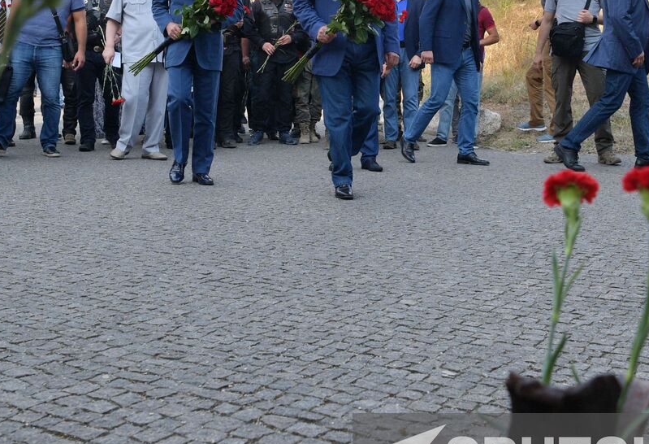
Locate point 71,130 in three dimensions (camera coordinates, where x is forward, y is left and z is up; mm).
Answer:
(14510, 3610, 1306)

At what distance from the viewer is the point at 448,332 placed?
480cm

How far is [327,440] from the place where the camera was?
3469mm

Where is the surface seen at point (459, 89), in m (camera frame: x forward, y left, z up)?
(12.40, -1.64, 1.62)

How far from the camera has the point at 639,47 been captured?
10.7m

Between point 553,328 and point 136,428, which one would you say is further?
point 136,428

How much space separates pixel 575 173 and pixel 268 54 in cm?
1211

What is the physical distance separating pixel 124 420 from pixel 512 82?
1584cm

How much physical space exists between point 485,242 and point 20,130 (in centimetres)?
1168

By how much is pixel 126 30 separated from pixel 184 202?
4046mm

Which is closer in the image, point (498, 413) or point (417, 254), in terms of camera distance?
point (498, 413)

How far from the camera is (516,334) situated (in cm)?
477

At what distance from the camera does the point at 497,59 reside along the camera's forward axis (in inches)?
821

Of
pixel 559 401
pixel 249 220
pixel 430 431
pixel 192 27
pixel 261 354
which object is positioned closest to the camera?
pixel 559 401

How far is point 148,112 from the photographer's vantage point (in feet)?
40.3

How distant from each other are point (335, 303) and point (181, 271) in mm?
1176

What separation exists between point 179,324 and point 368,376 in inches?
46.0

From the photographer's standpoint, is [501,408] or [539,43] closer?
[501,408]

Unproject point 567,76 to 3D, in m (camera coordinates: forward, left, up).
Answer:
(12.33, -2.94, 1.75)

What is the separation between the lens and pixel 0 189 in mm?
9451

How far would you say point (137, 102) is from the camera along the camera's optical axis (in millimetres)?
12419

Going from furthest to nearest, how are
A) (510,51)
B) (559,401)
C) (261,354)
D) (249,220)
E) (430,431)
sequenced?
(510,51) > (249,220) > (261,354) > (430,431) > (559,401)

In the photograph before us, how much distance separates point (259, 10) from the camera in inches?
566
